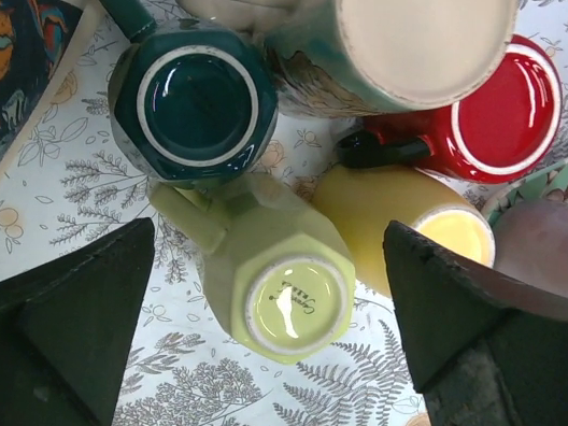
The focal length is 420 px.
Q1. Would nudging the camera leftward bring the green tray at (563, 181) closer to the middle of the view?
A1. no

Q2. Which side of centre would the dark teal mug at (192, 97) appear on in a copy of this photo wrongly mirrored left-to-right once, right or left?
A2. right

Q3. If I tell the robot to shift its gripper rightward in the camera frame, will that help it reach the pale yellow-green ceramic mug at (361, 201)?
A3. yes

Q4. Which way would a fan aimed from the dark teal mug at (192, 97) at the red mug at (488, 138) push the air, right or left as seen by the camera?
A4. right

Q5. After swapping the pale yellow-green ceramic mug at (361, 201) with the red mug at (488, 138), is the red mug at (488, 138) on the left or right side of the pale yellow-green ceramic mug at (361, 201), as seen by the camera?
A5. left

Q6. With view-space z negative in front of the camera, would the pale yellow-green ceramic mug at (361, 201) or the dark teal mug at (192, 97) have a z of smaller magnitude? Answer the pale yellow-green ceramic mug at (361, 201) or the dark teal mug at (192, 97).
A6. the dark teal mug

